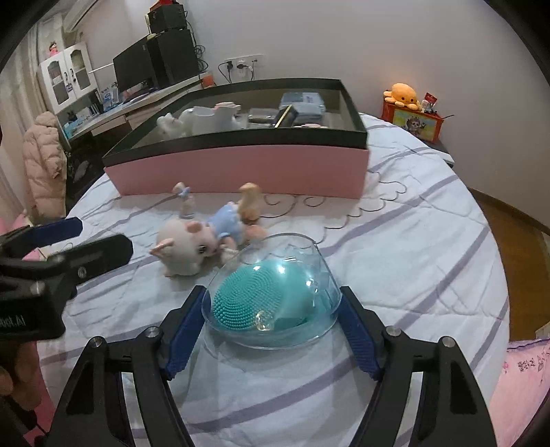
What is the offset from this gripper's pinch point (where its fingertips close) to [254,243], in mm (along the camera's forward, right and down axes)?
(16, -13, -31)

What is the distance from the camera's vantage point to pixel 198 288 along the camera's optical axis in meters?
0.103

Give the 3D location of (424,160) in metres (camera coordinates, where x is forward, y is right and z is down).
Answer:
(0.190, 0.179, -0.088)

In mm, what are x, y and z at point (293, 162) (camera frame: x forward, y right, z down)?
(151, 17, -55)

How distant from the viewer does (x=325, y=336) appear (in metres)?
0.101

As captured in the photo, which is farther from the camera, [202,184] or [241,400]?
[202,184]

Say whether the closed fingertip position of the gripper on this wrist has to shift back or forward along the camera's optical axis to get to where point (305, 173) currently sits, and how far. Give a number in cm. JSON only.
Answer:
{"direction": "forward", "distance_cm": 2.8}

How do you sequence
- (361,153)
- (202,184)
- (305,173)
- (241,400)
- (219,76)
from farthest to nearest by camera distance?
(219,76), (202,184), (305,173), (361,153), (241,400)

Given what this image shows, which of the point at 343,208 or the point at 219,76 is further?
the point at 219,76

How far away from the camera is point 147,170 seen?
18.0 centimetres

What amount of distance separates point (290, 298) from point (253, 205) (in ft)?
0.241

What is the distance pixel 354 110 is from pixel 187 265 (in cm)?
19.0

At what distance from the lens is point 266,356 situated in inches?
3.86

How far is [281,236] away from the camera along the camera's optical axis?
14.9cm

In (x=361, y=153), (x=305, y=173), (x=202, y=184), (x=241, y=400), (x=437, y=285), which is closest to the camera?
(x=241, y=400)

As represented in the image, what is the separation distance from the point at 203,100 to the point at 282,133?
28.7cm

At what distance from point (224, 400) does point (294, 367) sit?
0.135 ft

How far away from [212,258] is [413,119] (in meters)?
1.156

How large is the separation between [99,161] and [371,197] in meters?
2.036

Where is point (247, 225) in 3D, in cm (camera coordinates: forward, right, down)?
(15.0, -1.7, -0.7)

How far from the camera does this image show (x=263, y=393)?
85mm

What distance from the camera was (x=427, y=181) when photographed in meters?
0.167

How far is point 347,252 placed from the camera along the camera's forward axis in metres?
0.133

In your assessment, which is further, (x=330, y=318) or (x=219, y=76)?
(x=219, y=76)

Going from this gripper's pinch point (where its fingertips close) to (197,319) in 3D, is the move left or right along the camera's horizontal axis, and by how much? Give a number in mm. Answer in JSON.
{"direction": "left", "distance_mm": 37}

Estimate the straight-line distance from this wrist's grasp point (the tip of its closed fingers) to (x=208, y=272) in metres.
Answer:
0.045

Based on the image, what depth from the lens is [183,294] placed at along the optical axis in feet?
0.417
